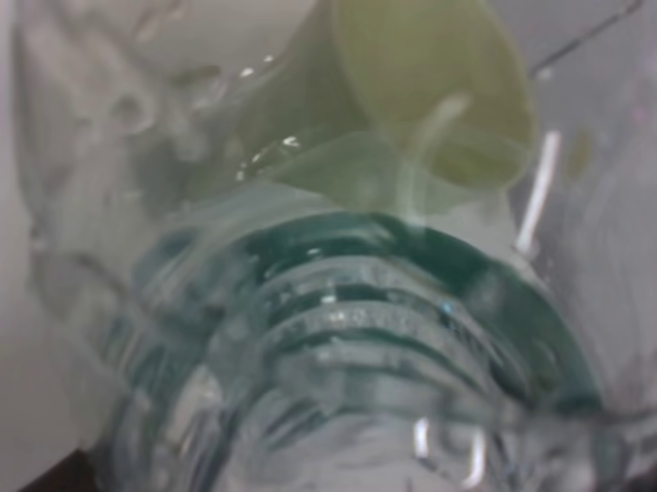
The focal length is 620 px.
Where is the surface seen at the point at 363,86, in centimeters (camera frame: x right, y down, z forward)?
(1.3, -6.2, 24.3)

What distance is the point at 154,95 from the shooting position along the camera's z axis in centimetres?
21.8

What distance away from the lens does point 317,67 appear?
0.239 meters

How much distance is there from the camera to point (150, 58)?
22.1 centimetres

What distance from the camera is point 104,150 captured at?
0.211 meters

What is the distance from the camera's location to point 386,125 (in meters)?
0.243

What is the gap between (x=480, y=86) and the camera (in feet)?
0.840

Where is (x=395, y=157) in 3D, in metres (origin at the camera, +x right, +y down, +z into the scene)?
(0.025, -0.034, 0.240)

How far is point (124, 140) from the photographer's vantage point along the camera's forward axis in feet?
0.701

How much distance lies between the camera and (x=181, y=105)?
0.221 m

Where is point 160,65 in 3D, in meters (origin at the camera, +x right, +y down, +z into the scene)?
(-0.060, -0.064, 0.221)

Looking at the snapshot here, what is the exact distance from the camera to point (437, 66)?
25.2 cm
